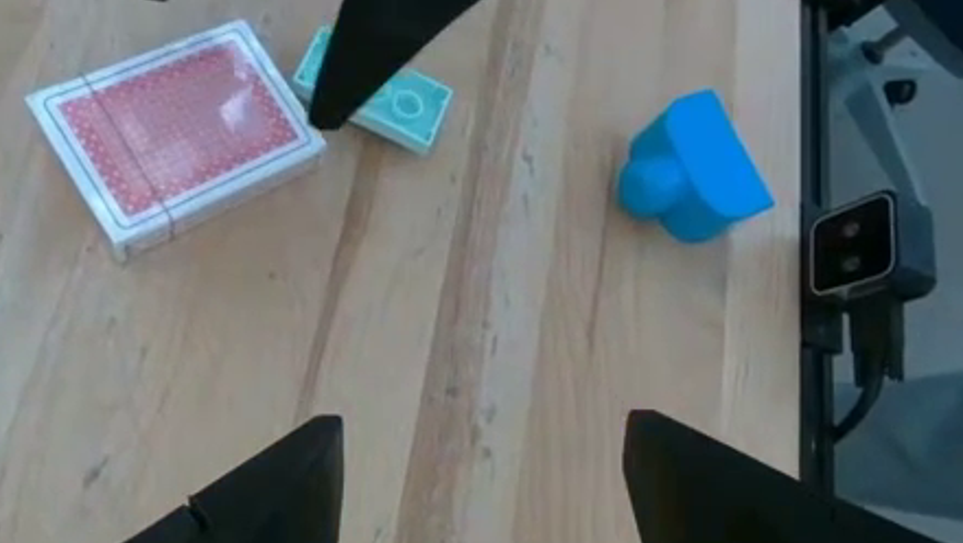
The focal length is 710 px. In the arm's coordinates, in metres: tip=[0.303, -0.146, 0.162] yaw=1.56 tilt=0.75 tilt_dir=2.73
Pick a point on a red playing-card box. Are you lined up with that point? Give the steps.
Red playing-card box: at (178, 132)
Spot straight below the gripper: (292, 504)
Offset right in the image ≈ -0.053 m
Offset up in the image ≈ 0.132 m
Image right, in the arm's axes = (cos(yaw), sin(yaw)) = (cos(1.56), sin(1.56)) = (0.011, 1.000)
Image up, in the arm's axes = (-sin(yaw), cos(yaw)) = (-1.000, 0.011)
Move = offset right * image right + offset up * image up = -0.053 * (0.011, 1.000) + 0.132 * (-1.000, 0.011) = (-0.133, -0.052) m
New position = tip + move = (0.303, -0.146) + (-0.133, -0.052) = (0.170, -0.198) m
Distance to move = sqrt((-0.133)^2 + (-0.052)^2) = 0.143 m
Lined up (within 0.02 m)? 0.143 >= 0.02, so no
